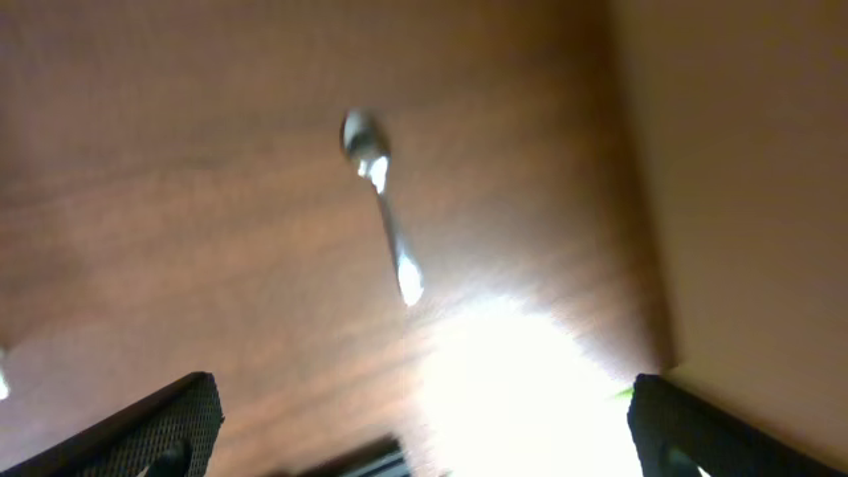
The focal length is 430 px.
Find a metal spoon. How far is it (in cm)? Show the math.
Position in the image: (363, 138)
Endpoints: (352, 112), (422, 288)
Span in the image = √((422 − 352)² + (288 − 112)²) = 189 px
True span ≈ 18.4 cm
Distance from the camera = focal length × true span ÷ span in the image = 430 × 18.4 ÷ 189 = 41.9 cm
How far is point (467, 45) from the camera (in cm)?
41.9
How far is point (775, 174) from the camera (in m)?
0.367
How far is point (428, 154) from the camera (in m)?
0.423
